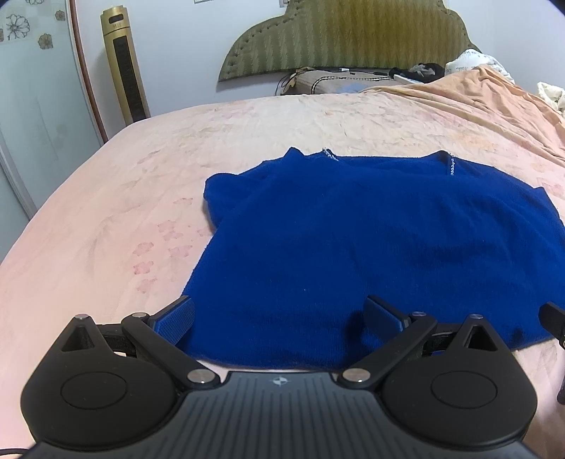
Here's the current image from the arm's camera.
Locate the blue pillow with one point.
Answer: This photo doesn't show any blue pillow.
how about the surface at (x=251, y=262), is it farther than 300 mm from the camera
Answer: no
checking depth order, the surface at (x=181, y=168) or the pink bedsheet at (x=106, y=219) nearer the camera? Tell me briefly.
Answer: The closer one is the pink bedsheet at (x=106, y=219).
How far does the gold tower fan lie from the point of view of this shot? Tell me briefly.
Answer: Approximately 874 mm.
